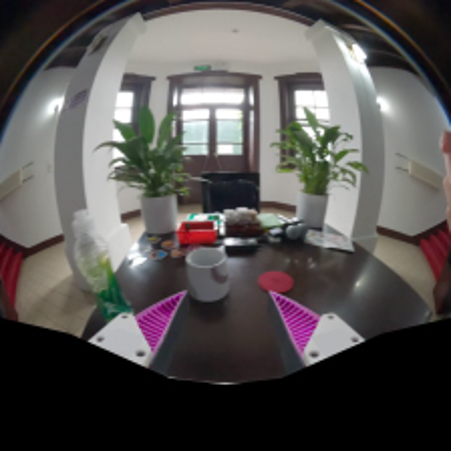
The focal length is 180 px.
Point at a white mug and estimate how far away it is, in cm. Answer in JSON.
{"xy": [208, 274], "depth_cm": 33.3}
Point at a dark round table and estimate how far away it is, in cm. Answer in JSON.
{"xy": [222, 333], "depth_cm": 27.6}
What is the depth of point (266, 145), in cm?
318.0
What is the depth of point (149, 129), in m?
0.565
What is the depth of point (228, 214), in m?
0.708
